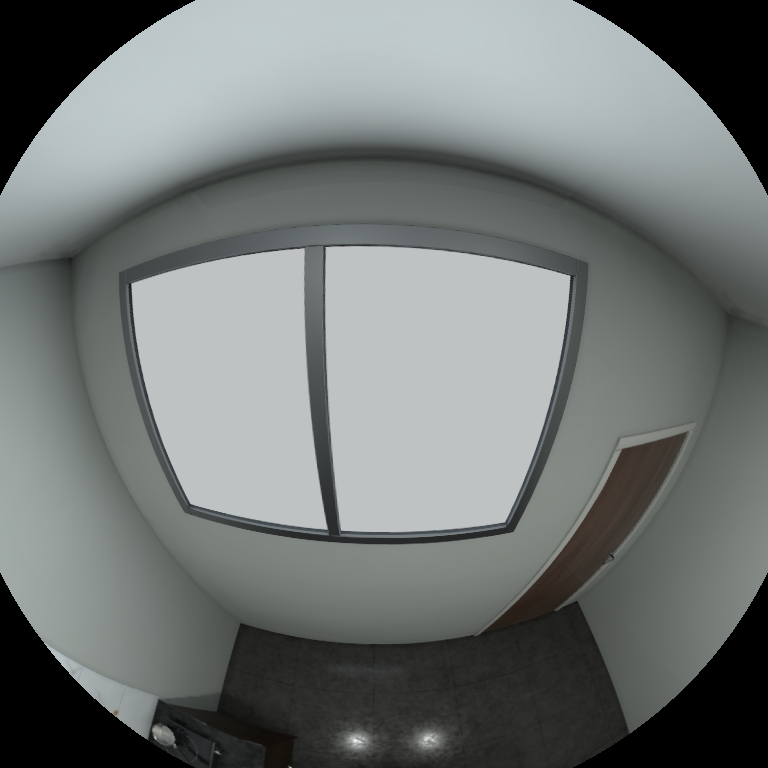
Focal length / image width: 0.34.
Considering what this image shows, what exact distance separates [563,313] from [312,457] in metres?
0.683

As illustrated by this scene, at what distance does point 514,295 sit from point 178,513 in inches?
52.51

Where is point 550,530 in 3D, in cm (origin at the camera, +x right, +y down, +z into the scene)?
(66.8, 58.8, 76.6)

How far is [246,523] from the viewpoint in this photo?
66.2 cm

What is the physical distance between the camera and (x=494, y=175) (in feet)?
1.238

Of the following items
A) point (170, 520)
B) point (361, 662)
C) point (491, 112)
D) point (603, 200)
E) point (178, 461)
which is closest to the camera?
point (491, 112)

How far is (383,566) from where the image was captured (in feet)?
2.577

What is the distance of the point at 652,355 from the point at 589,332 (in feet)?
1.223

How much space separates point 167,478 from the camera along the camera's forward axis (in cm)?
60.8

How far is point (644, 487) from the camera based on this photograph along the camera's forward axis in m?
0.760

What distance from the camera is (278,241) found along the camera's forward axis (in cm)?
40.1

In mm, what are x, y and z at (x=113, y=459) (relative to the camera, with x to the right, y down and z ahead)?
(-1173, 327, 637)

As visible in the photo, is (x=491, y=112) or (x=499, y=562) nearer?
(x=491, y=112)

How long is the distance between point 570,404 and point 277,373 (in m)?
0.731

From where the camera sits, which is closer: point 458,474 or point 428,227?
point 428,227

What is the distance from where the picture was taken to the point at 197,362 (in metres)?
0.500

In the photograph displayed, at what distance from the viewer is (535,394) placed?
1.778 ft

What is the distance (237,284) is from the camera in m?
0.445

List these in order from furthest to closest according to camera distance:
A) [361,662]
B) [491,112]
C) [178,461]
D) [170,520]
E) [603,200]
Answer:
[361,662] > [170,520] > [178,461] > [603,200] > [491,112]

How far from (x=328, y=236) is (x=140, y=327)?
0.566m

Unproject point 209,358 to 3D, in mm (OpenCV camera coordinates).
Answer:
(-401, -59, 497)

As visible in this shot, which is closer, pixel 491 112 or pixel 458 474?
pixel 491 112

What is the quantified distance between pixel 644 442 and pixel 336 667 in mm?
2424
